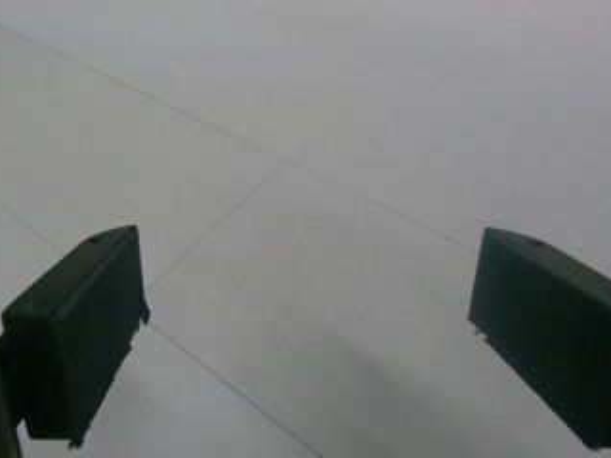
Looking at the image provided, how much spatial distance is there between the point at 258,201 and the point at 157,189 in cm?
4.4

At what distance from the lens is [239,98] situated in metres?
0.22

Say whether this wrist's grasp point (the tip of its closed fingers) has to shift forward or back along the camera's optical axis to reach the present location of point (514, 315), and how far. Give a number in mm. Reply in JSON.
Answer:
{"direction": "back", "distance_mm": 39}

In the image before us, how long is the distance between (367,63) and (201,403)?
20.8cm

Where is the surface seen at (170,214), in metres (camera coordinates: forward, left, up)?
(0.163, 0.054, 0.006)

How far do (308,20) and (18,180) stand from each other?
0.21 metres

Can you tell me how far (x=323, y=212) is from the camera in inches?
6.68

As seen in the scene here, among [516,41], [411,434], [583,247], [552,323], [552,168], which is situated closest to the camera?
[552,323]

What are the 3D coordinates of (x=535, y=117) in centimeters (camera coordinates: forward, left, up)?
(22.3, -11.7, 5.7)

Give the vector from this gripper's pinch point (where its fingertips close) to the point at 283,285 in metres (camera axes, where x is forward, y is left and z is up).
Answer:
(0.033, 0.007, -0.013)

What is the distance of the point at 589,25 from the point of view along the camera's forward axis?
0.30m

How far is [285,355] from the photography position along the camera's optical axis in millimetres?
130

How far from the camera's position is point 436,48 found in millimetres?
265

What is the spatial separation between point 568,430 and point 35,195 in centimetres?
20.4

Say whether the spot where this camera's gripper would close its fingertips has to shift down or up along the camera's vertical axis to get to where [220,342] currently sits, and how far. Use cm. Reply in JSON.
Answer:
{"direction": "down", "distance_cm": 3.0}

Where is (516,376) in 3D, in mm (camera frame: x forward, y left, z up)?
(132, -64, -45)

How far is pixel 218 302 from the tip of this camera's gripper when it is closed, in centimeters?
4.4

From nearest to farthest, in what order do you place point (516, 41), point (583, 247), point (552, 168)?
point (583, 247) → point (552, 168) → point (516, 41)

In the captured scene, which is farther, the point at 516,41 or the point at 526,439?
the point at 516,41

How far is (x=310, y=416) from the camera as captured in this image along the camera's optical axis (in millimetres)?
119

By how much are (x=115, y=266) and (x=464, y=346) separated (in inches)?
4.31

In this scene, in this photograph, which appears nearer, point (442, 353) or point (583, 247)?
point (442, 353)

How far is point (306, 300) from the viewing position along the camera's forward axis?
5.64 inches

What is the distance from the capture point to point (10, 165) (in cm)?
17.5

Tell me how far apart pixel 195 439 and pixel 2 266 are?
9.6cm

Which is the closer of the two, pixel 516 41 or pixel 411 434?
pixel 411 434

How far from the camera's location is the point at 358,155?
0.638ft
